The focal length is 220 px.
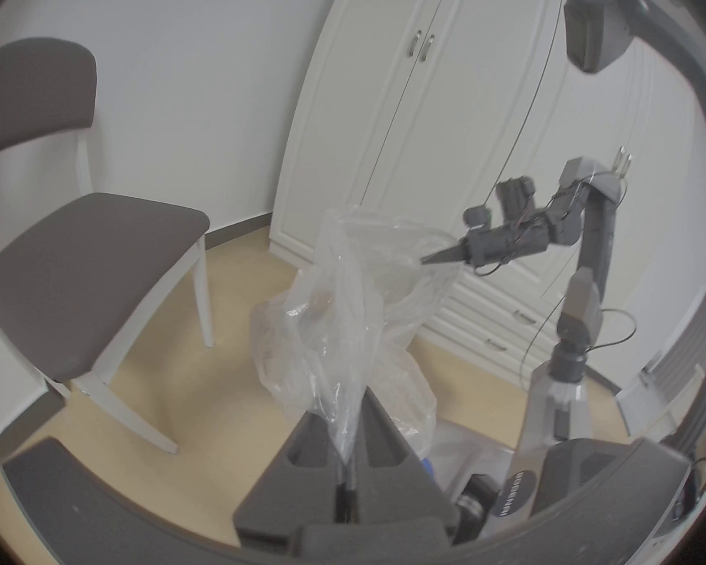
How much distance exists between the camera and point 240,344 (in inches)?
25.37

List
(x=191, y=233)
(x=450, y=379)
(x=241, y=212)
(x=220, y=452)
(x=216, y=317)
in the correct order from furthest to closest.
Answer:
(x=241, y=212), (x=450, y=379), (x=216, y=317), (x=220, y=452), (x=191, y=233)

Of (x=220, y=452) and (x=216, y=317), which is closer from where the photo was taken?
(x=220, y=452)

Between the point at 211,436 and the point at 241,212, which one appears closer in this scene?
the point at 211,436

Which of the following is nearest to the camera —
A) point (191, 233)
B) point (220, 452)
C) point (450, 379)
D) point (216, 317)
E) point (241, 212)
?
point (191, 233)

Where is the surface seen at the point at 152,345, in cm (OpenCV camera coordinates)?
(-61.8, 20.6, 49.7)

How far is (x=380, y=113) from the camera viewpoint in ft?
2.014

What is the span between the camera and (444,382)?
0.813 metres

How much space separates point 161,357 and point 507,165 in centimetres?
122.8

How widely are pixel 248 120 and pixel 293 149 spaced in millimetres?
259

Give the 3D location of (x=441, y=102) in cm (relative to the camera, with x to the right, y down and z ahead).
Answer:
(29.4, -57.4, 53.0)

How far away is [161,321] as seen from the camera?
56.9cm

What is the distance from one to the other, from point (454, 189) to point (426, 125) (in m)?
0.232

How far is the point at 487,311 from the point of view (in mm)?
782

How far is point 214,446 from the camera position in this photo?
15.46 inches

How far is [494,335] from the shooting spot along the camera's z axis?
81.4 cm

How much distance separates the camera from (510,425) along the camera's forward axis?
2.357 ft

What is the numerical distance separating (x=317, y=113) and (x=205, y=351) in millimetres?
932

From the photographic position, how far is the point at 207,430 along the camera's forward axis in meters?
0.413

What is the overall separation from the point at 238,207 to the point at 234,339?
2.277ft

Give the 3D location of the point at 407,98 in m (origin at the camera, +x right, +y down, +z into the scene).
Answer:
(0.189, -0.606, 0.560)

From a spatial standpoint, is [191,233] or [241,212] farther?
[241,212]

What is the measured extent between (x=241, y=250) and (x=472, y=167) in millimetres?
1081
